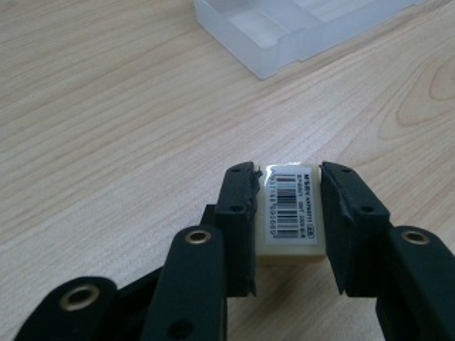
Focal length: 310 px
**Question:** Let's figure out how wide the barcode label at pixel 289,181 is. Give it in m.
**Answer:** 0.014 m.

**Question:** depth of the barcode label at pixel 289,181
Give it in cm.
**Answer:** 10.4 cm.

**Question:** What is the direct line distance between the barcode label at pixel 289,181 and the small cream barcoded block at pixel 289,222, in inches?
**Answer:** 0.6 in.

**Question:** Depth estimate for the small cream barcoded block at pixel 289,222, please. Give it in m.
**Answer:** 0.094 m.

